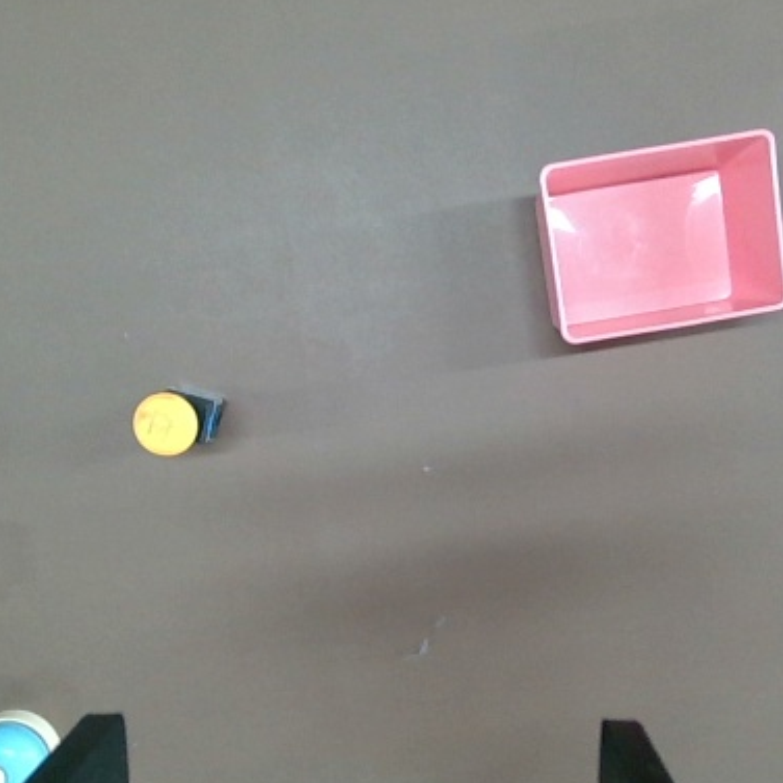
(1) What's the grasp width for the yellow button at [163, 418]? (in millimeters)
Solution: 39 millimeters.
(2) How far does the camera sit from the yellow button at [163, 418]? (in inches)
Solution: 19.2 inches.
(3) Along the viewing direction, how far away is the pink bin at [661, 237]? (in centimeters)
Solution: 55.5 centimeters.
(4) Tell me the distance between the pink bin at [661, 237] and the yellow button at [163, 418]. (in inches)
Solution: 13.9 inches.
